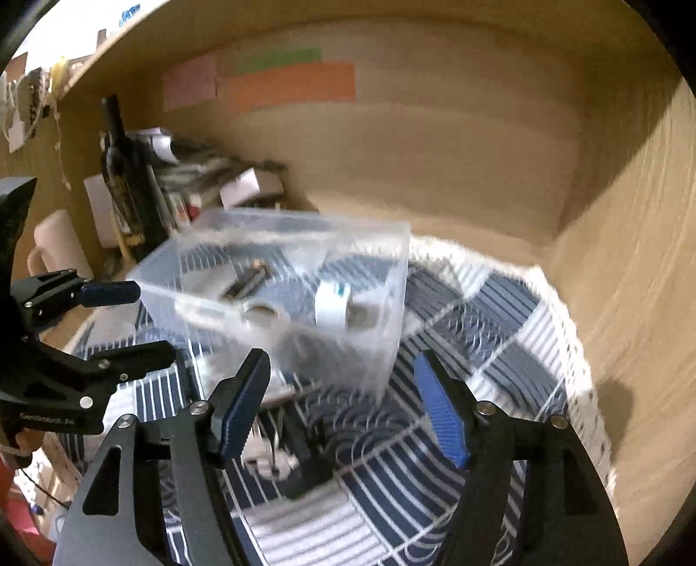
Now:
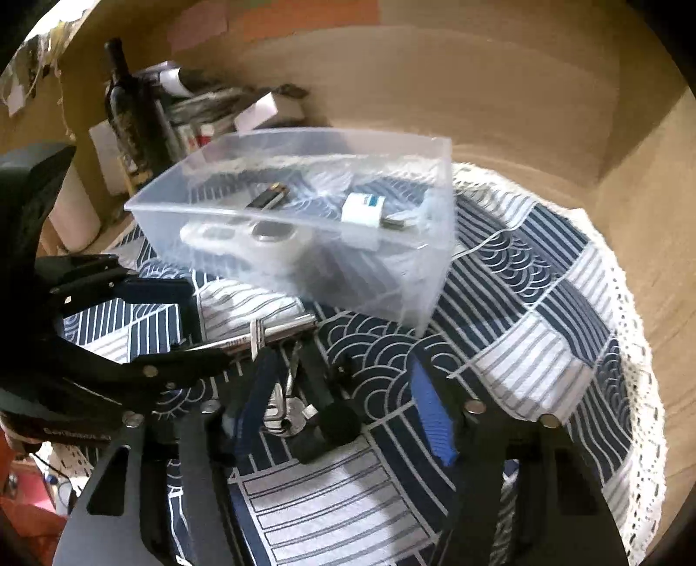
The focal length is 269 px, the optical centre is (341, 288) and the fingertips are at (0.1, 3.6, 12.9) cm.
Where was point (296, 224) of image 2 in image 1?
[278, 311]
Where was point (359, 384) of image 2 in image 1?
[330, 441]
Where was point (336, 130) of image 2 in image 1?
[312, 214]
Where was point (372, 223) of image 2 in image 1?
[340, 309]
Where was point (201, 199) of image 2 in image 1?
[190, 269]
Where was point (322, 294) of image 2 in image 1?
[299, 368]
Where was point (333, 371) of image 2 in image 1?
[310, 433]
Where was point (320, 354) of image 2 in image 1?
[300, 418]
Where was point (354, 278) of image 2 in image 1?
[326, 355]
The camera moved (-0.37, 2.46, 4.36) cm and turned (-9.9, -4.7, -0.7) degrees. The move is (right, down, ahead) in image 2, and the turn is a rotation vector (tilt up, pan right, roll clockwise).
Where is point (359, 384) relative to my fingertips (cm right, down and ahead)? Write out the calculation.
Match in image 1: (330, 441)
Lens distortion: too large to triangulate
Depth ~ 14.6 cm
Right of the camera ~ 1.0 cm
Down from the camera ~ 5.5 cm
From the fingertips = (right, down, depth) - fingertips = (1.0, 5.5, 14.6) - (0.1, 3.6, 12.9) = (0.9, 1.9, 1.7) cm
Is that point where the fingertips would close? no
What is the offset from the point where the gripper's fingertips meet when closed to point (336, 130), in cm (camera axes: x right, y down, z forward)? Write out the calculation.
Match in image 1: (312, 214)
Lens distortion: too large to triangulate
Depth ~ 22.9 cm
Right of the camera ~ -0.5 cm
Down from the camera ~ -15.3 cm
From the fingertips = (right, down, depth) - fingertips = (-0.5, -15.3, 22.9) - (0.1, 3.6, 12.9) = (-0.6, -18.9, 10.0) cm
Is that point where the fingertips would close? no
